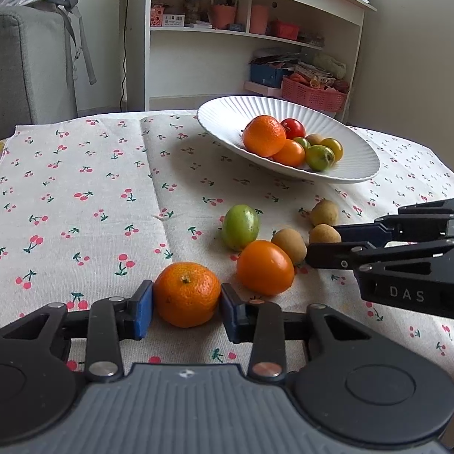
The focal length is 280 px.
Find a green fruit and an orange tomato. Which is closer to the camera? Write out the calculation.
Green fruit: pixel (241, 220), depth ≈ 19.0 cm
Orange tomato: pixel (264, 268), depth ≈ 15.8 cm
Depths: 15.8 < 19.0
Answer: orange tomato
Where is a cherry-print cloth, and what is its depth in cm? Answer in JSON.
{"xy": [114, 197], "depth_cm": 23.7}
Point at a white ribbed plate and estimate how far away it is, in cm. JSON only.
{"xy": [224, 118], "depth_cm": 30.9}
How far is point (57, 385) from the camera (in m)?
0.050
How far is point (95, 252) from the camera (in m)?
0.189
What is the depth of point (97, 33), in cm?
89.6
